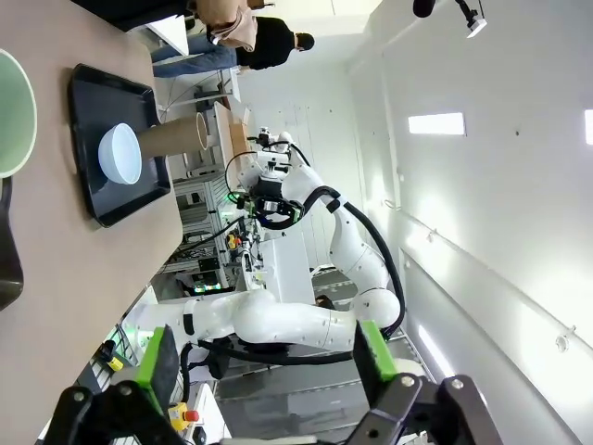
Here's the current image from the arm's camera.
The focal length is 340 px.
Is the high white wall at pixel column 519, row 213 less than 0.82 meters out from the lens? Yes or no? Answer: no
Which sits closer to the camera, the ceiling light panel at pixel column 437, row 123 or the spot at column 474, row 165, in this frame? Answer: the spot at column 474, row 165
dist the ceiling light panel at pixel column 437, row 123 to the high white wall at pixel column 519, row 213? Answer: 1.25 meters
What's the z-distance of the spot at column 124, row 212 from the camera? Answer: 0.59 meters
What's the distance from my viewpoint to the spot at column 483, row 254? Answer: 2.34 meters
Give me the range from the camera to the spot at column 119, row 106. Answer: 0.63 meters
